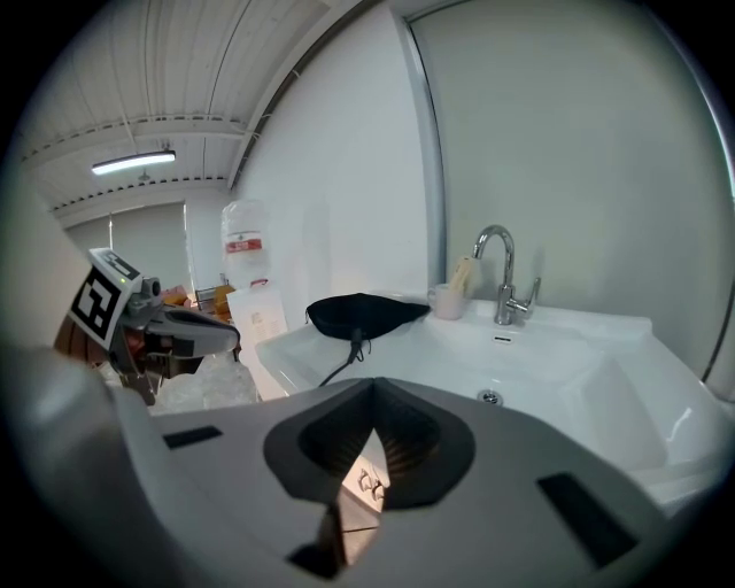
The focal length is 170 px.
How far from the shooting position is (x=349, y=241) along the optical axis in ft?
2.698

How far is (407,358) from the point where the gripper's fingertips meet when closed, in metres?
0.447

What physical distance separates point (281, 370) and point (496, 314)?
56.1cm

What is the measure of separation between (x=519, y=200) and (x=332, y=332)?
74.8 centimetres

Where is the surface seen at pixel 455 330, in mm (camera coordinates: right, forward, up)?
(246, 465, -111)

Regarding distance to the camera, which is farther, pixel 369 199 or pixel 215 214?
pixel 215 214

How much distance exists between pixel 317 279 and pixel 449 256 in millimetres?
778

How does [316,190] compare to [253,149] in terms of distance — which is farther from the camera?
[253,149]

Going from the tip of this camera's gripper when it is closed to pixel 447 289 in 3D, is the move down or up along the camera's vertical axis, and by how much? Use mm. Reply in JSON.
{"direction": "up", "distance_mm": 59}

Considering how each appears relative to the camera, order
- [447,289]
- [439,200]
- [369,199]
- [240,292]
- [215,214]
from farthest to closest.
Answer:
[215,214] → [240,292] → [369,199] → [439,200] → [447,289]

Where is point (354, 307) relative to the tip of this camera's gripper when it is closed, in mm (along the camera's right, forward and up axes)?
(-41, 420, 6)

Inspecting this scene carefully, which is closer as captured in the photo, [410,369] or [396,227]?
[410,369]

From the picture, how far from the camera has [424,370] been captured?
481 mm

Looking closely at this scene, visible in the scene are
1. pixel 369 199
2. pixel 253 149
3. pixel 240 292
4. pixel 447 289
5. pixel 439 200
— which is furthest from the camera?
pixel 253 149

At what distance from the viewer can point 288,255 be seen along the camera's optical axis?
1308mm

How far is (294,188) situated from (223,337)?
1.290m

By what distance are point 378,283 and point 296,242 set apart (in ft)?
2.555

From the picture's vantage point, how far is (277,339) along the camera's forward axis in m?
0.429

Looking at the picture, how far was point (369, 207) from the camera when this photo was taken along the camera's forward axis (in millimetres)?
704

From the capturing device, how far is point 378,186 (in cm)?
65.0

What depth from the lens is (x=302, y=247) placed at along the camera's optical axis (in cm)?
113.4

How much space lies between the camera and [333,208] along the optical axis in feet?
2.799

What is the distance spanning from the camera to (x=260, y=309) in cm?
86.2

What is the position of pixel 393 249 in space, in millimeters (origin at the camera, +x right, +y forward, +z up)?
(91, 667, 166)

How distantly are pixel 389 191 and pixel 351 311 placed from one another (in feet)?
1.585

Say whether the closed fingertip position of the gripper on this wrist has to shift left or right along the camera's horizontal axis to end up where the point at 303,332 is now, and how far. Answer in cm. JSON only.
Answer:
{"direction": "left", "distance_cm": 18.5}

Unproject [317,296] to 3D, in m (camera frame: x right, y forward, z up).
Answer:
(-0.345, 1.111, -0.033)
